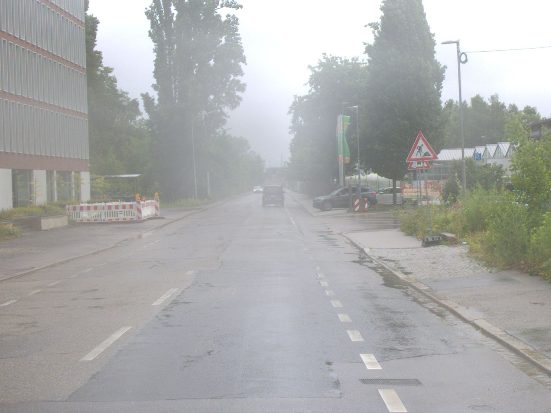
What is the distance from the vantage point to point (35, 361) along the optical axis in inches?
458

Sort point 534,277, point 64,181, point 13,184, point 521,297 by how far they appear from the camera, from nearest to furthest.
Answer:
point 521,297 → point 534,277 → point 13,184 → point 64,181

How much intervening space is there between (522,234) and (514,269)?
2.20 feet

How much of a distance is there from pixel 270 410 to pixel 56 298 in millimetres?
11720

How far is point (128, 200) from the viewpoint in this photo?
234ft

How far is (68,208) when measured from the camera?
6734 centimetres

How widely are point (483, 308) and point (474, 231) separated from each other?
16039mm

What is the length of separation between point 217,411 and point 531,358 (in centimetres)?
379

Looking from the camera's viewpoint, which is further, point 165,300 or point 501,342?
point 165,300

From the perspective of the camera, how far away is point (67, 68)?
79.0m

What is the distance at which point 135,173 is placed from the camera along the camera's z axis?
212ft

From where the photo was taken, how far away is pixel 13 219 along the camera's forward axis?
56.7 meters

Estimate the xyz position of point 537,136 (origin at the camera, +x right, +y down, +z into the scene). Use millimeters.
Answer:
(5148, -1376, 23132)

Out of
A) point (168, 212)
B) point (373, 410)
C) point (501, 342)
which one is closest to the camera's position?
point (373, 410)

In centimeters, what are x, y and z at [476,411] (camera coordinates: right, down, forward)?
(147, 149, 860)

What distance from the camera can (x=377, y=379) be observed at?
985 cm

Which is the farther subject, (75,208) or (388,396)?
(75,208)

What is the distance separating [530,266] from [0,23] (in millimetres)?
48652

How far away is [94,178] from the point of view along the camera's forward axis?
77.1 meters

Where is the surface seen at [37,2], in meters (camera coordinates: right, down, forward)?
(-14.41, -12.25, 71.53)

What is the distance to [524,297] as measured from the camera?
17.0 metres

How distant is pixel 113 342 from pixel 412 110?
59.9 meters

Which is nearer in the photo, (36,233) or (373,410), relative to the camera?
(373,410)
